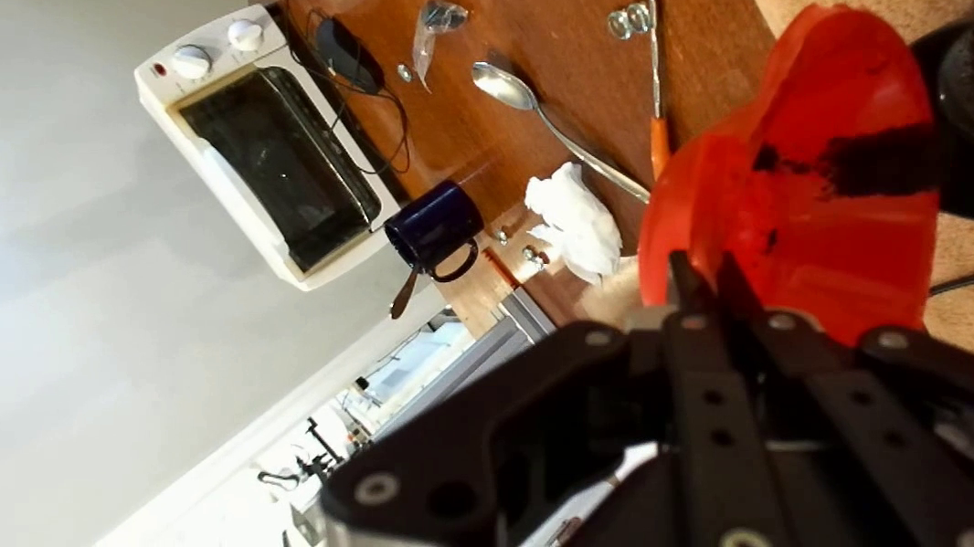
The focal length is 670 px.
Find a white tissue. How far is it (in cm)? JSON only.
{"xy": [580, 230], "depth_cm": 61.6}
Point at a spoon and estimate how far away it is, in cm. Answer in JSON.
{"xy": [507, 89], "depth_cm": 57.3}
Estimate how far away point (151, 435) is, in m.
1.680
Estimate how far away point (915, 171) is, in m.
0.206
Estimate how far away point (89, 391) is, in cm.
161.5
